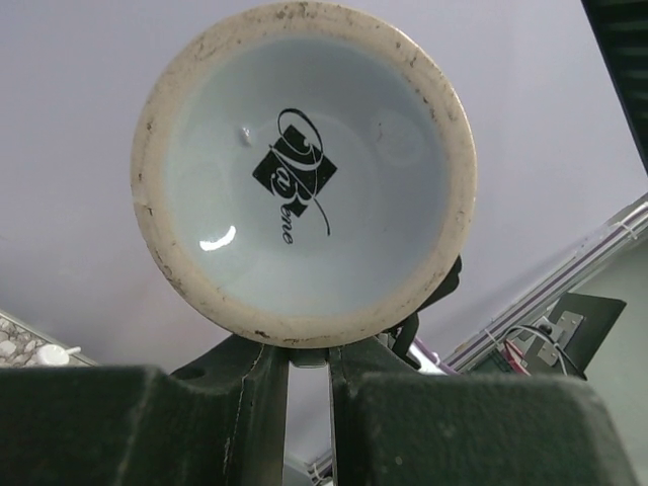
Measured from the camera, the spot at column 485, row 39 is 22.5 in away.
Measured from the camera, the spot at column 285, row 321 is 3.3 in away.
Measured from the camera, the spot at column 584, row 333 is 28.5 in away.
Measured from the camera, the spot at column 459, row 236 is 3.1 in away.
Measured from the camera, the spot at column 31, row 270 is 24.4 in away.
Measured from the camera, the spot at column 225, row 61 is 3.0 in away.
